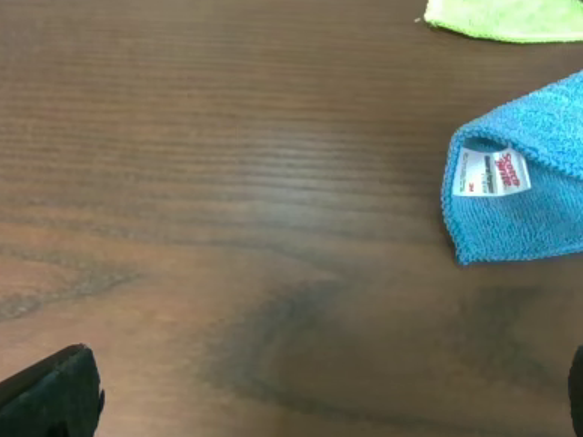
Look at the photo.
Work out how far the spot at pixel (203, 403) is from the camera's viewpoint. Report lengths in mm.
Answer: approx. 173 millimeters
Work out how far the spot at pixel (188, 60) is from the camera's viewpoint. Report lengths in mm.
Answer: approx. 240 millimeters
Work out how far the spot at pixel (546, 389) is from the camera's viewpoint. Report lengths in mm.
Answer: approx. 175 millimeters
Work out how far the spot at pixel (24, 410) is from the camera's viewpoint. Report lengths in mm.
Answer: approx. 82 millimeters
